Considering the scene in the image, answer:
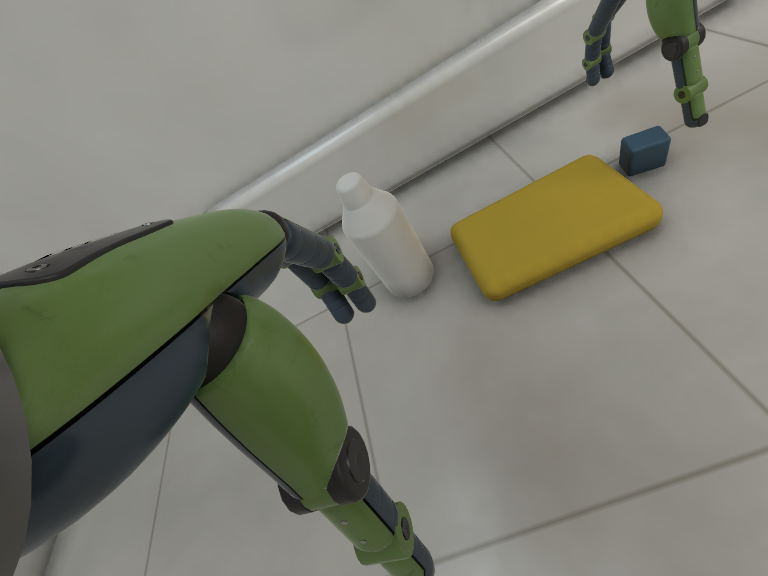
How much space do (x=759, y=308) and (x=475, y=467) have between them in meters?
0.28

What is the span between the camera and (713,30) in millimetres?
485

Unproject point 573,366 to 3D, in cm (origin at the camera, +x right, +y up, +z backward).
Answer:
(18.3, -7.6, -33.1)

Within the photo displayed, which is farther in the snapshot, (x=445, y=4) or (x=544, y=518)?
(x=445, y=4)

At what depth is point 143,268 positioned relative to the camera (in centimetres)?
6.4

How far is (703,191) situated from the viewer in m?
0.37

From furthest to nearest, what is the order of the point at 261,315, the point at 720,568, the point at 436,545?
1. the point at 436,545
2. the point at 720,568
3. the point at 261,315

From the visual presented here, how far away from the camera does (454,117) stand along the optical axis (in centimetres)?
52.3

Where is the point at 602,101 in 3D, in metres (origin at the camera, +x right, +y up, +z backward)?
(0.321, 0.274, -0.503)

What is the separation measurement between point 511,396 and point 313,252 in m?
0.27

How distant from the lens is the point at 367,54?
1.489 ft

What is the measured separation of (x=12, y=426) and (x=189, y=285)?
0.03 metres

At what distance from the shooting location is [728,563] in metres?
0.23

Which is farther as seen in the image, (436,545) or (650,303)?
(650,303)

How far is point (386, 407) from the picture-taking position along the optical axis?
1.283 ft

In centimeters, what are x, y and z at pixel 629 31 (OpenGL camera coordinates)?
(35.3, 36.9, -49.2)

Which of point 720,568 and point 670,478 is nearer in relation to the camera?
point 720,568

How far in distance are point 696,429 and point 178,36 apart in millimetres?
641

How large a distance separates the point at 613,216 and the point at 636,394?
179 millimetres

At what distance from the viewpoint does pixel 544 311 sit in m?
0.37

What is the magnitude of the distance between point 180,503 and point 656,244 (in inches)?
25.26

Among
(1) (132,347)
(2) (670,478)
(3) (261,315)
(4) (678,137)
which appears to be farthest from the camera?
(4) (678,137)

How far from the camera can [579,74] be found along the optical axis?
0.52 metres
